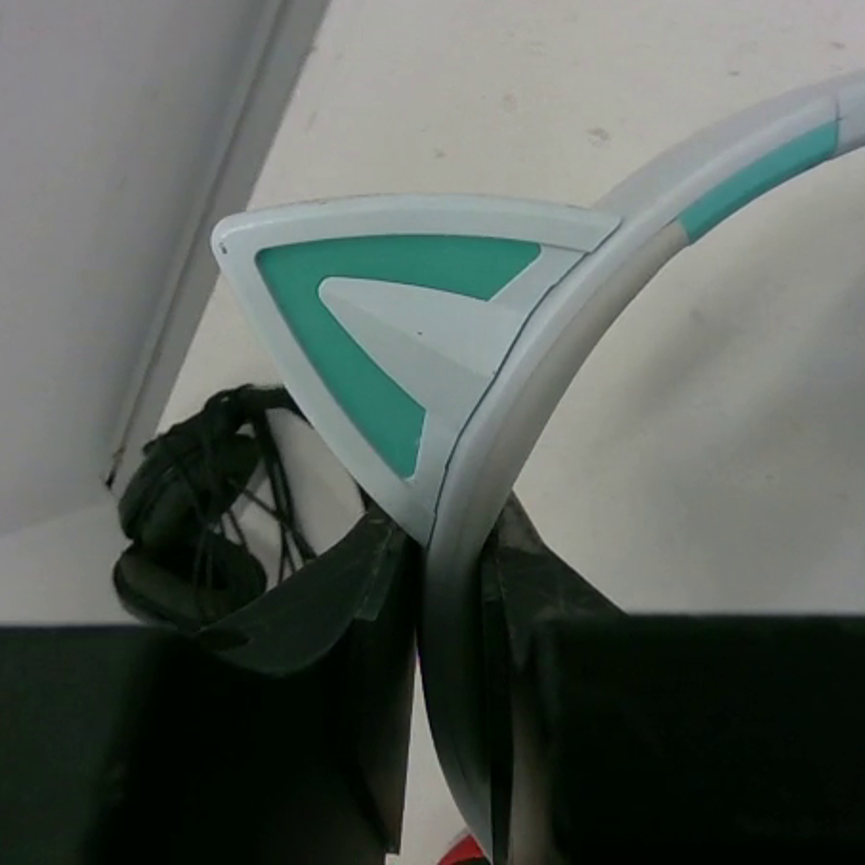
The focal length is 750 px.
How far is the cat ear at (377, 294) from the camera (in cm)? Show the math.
Actual span ≈ 3.9 cm
Edges: (245, 214), (500, 368)
Span in pixels = sqrt((500 - 245)^2 + (368 - 214)^2) = 298 px
Depth = focal length * actual span / span in pixels = 750 * 3.9 / 298 = 9.8 cm
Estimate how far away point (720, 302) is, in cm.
29.3
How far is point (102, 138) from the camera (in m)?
0.424
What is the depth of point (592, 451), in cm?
34.2
